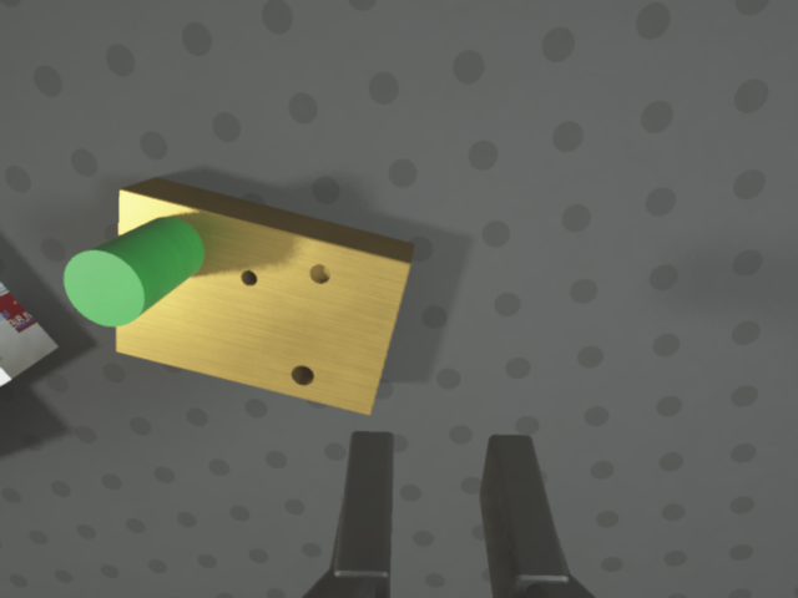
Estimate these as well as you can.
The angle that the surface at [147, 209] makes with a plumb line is 90 deg.
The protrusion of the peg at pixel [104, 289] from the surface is 0.041 metres.
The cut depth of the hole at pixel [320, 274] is 0.005 metres.
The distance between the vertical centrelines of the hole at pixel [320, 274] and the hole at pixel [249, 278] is 0.027 metres.
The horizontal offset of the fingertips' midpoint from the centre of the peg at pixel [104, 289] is 0.102 metres.
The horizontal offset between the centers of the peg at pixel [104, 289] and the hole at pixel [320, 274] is 0.055 metres.
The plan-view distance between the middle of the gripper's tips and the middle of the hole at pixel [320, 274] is 0.048 metres.
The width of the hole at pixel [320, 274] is 0.008 metres.
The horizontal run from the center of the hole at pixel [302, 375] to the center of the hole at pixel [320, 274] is 0.044 metres.
